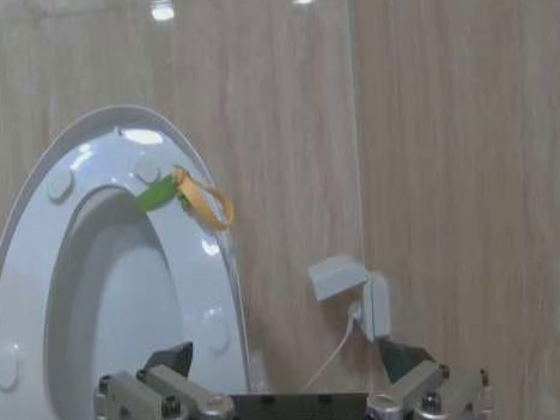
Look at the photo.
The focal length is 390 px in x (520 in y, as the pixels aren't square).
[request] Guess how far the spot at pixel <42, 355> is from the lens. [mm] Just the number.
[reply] 539
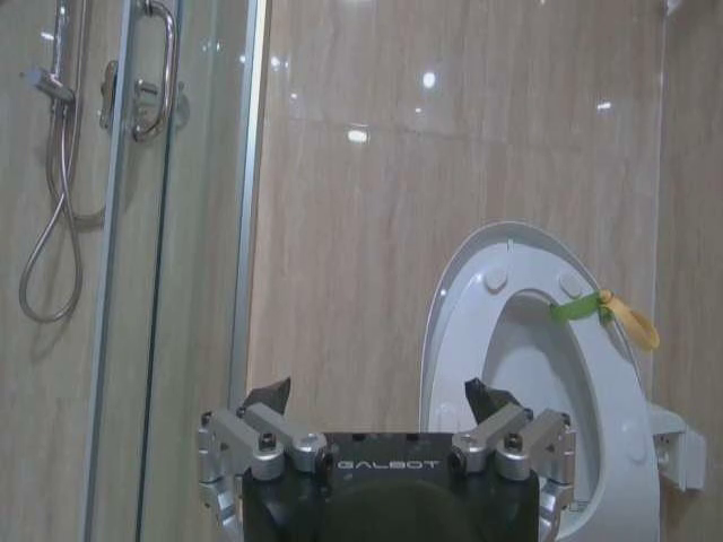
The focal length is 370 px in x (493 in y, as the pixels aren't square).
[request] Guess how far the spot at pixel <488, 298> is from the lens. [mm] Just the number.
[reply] 630
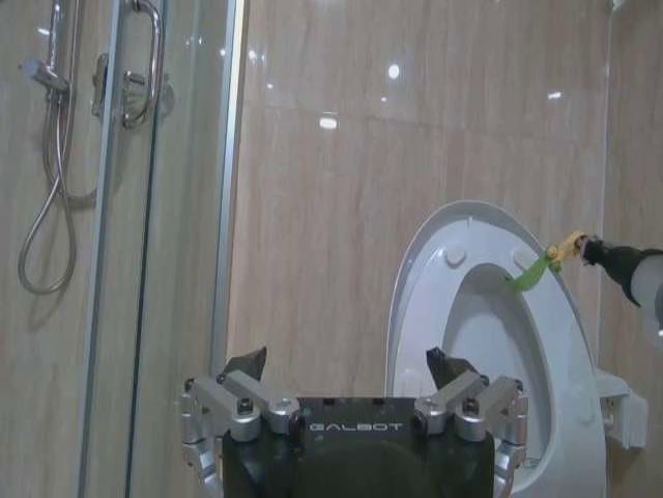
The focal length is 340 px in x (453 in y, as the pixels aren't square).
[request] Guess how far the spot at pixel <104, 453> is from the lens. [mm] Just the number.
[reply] 521
